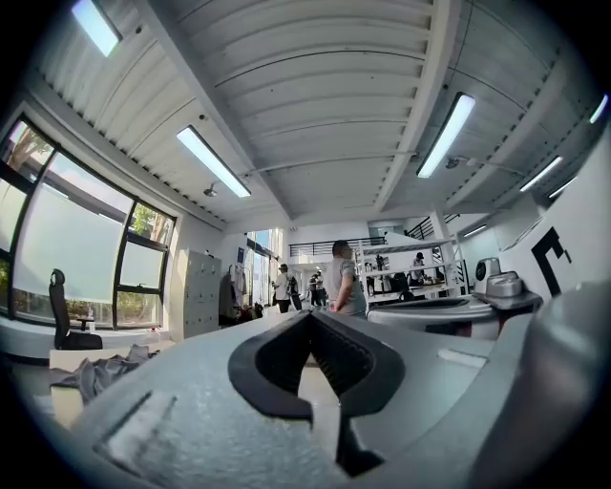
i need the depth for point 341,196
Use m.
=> 2.564
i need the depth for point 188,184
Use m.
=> 1.919
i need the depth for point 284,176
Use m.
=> 2.016
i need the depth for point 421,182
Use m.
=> 2.045
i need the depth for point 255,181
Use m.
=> 2.069
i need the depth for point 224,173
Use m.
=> 1.382
